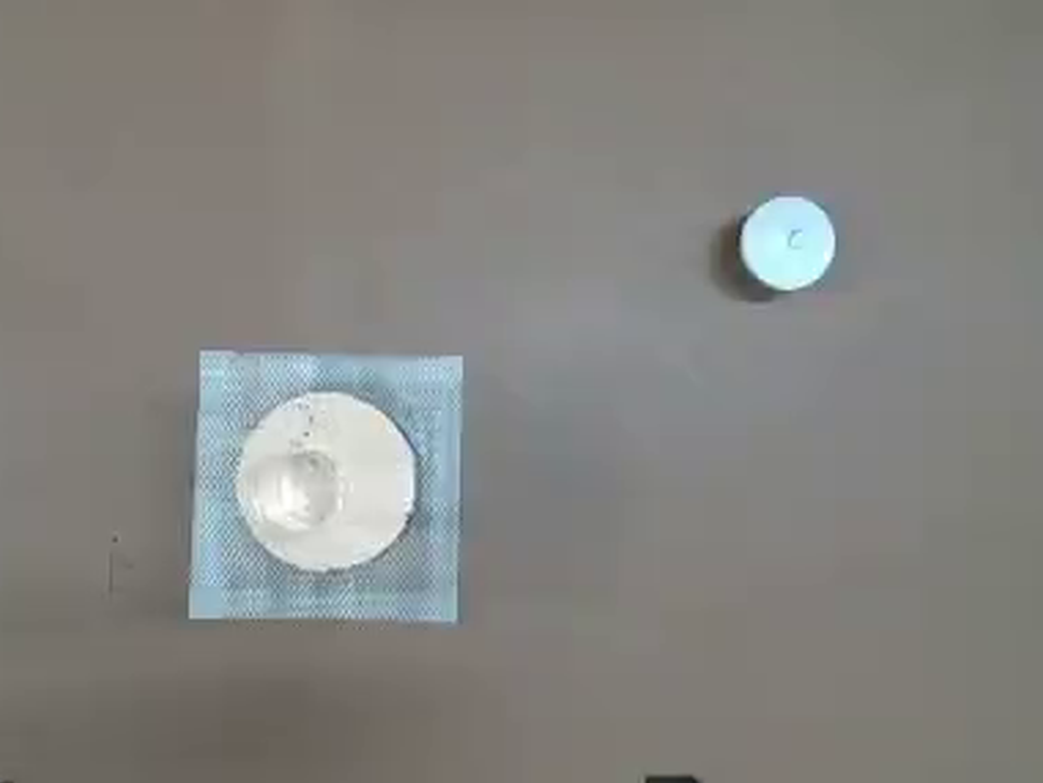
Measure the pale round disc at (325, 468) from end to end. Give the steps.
Real size ~ 8.2 cm
Opposite edges: (325, 392), (325, 570)
Size in pixels = 570 - 392 = 178 px
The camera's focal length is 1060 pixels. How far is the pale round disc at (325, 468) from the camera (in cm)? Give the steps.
Depth = focal length * real size / size in pixels = 1060 * 8.2 / 178 = 48.8 cm
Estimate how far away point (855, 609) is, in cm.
60.7
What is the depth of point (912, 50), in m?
0.614
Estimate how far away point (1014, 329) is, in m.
0.607
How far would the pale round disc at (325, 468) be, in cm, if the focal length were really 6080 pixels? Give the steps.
Depth = focal length * real size / size in pixels = 6080 * 8.2 / 178 = 280.1 cm
